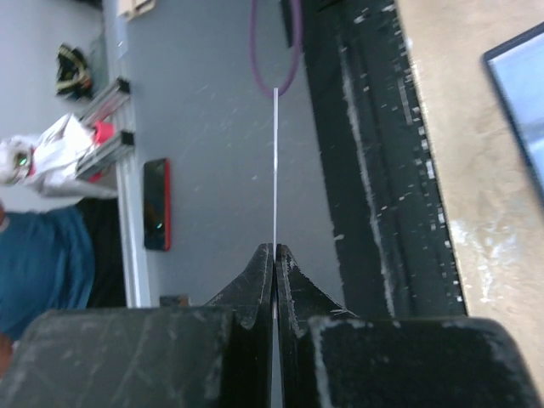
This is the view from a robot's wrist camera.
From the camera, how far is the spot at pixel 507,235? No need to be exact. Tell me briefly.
Close to 10 inches.
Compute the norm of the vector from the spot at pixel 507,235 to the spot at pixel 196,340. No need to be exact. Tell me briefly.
Best guess: 12 inches.
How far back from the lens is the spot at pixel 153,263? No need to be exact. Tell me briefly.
I'd estimate 23 inches.
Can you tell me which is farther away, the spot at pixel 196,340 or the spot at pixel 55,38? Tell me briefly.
My answer is the spot at pixel 55,38.
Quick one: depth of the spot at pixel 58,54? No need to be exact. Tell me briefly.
I'd estimate 88 inches.
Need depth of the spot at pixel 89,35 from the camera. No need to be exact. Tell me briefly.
The spot at pixel 89,35 sits about 96 inches away.
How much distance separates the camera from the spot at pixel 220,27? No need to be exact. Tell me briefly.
Its depth is about 19 inches.
